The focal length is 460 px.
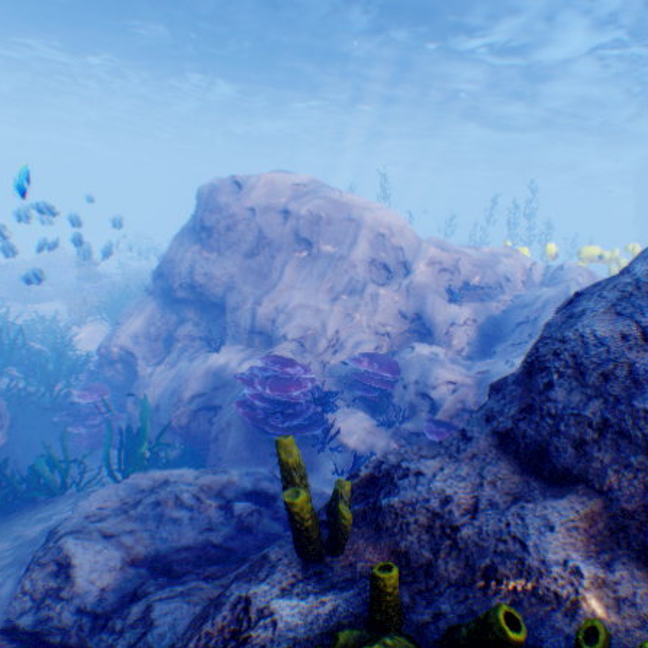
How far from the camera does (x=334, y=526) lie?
8.09 ft

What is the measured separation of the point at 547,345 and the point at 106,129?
59.5m

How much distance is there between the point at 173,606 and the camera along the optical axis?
304 centimetres

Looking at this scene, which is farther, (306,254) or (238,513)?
(306,254)

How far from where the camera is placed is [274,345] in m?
9.55

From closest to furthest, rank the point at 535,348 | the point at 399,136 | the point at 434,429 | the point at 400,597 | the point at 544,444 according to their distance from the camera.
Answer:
the point at 400,597 < the point at 544,444 < the point at 535,348 < the point at 434,429 < the point at 399,136

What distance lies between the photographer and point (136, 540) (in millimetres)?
4074

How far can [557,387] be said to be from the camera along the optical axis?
252 cm

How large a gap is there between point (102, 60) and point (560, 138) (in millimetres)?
30744

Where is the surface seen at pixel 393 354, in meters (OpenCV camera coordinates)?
(1.35, 0.60, 8.82)

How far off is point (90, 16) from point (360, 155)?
32416 millimetres

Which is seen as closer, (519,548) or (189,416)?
(519,548)

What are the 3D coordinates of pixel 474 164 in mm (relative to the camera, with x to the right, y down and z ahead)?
(15882, -16599, 48112)

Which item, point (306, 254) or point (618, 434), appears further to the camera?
point (306, 254)

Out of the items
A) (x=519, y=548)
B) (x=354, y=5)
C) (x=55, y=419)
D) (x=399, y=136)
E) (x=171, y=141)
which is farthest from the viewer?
(x=171, y=141)

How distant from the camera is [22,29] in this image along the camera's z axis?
24.9 meters

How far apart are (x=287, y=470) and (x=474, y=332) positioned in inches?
315

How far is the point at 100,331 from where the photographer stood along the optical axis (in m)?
17.2

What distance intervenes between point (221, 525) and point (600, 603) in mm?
3237

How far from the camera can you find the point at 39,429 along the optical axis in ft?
33.3

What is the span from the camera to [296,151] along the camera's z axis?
52668 millimetres

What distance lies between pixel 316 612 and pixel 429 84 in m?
28.1

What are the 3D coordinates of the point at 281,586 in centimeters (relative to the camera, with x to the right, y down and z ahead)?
(-20, 128, 224)
